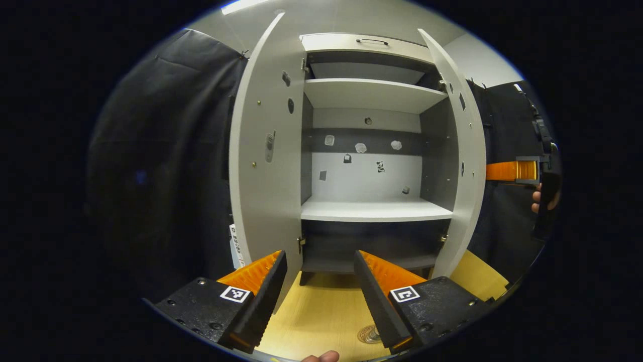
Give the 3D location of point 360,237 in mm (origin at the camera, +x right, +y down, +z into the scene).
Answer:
(164, 250, 613)

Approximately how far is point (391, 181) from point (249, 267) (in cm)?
65.6

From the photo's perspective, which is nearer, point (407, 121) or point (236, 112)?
point (236, 112)

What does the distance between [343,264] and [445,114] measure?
662 mm

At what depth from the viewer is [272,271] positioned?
0.102 m

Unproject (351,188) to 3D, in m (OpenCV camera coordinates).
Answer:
(0.128, 0.020, 0.667)

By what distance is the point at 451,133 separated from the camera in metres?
0.361

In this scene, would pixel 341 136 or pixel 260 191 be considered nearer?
pixel 260 191

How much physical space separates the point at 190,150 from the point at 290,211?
0.560 metres

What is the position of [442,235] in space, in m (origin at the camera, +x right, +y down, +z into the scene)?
(0.385, 0.183, 0.376)

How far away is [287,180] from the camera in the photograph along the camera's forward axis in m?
0.302

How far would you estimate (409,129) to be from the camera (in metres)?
0.603

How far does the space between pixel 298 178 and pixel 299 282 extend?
1.425 feet

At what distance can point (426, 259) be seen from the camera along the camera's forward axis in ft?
1.309

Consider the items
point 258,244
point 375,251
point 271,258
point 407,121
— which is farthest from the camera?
point 407,121

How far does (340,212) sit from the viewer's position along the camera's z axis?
434 millimetres

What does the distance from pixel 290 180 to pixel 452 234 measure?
47.3cm

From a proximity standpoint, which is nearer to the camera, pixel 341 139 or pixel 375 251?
pixel 375 251

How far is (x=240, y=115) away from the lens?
0.463ft

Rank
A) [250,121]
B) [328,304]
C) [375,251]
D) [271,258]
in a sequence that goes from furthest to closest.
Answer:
[375,251] → [328,304] → [250,121] → [271,258]

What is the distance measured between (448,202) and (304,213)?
1.497 ft

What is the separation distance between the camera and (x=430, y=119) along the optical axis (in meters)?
0.489

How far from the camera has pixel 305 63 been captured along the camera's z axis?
350mm
